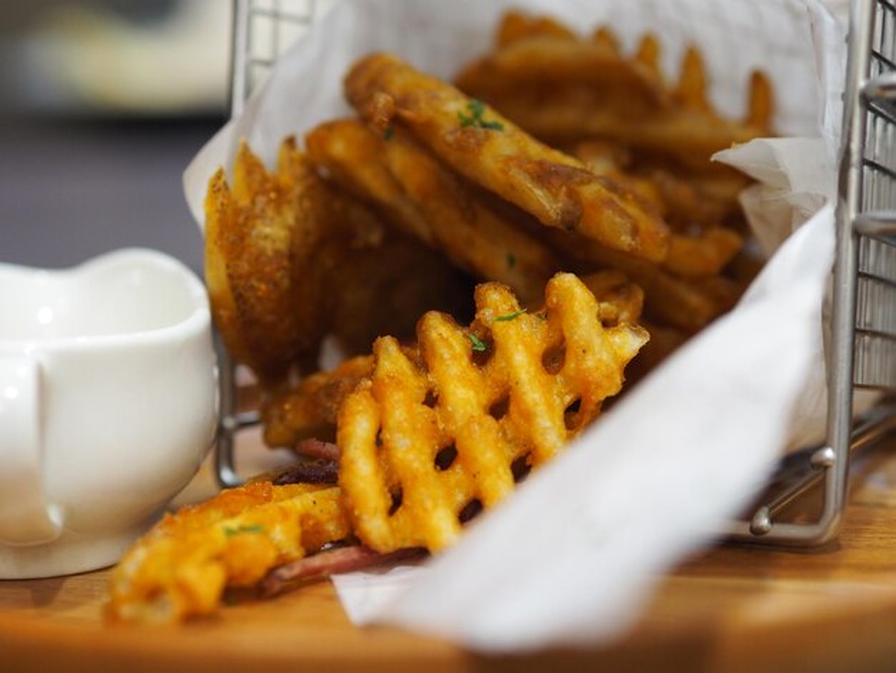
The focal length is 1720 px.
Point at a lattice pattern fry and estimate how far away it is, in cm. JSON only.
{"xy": [474, 408], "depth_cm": 26.4}
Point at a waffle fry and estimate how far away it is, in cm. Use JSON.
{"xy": [505, 158], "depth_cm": 29.4}
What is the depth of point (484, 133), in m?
0.299
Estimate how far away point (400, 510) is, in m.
0.257
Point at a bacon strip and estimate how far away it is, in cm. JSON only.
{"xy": [329, 566], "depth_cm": 25.8}
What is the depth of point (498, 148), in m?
0.296
